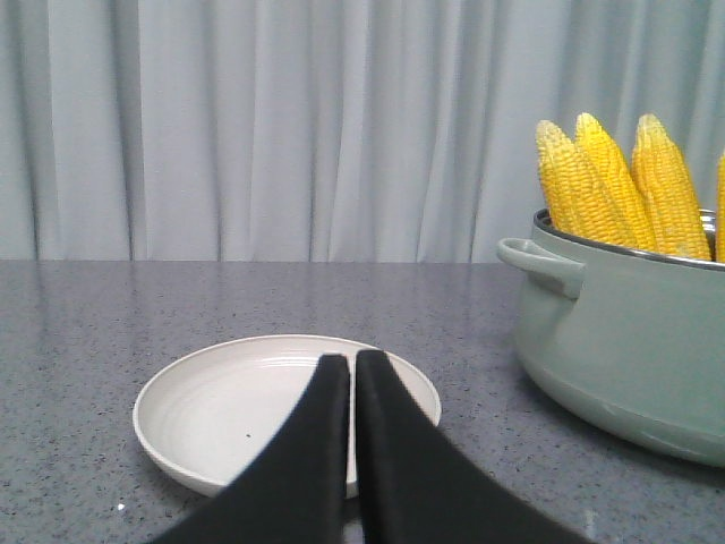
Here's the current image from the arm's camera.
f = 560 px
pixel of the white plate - (x=227, y=398)
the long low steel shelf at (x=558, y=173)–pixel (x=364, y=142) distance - long low steel shelf not visible
